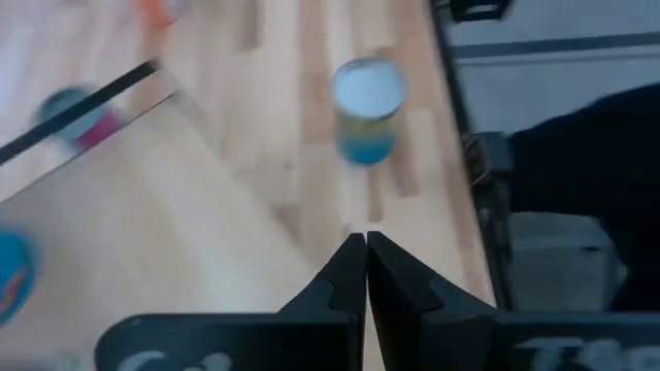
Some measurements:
Input: If the dark edge bar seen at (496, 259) switched sides relative to the gripper, would it end up on the camera's right?
Output: No
Input: On which side should I place a label so it sits over the dark edge bar, right or left?
Output: Right
